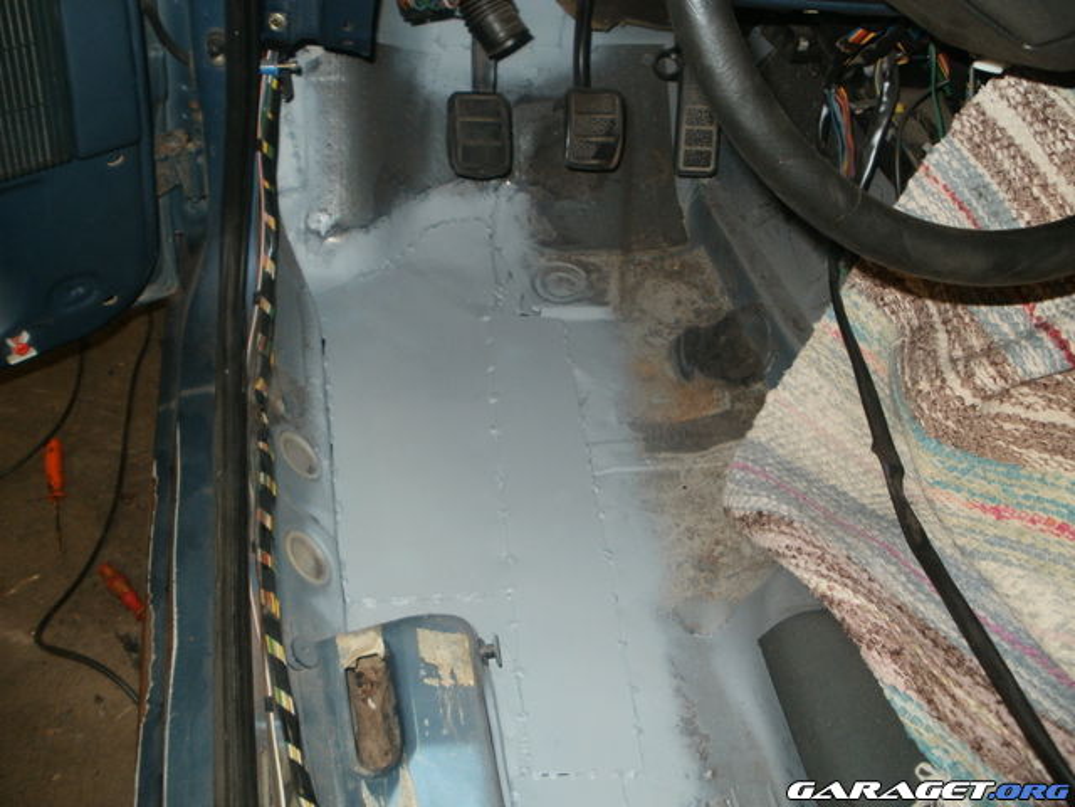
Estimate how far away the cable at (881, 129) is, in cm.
87.0
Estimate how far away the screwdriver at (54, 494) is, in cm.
134.6
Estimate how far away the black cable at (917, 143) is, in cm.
90.0
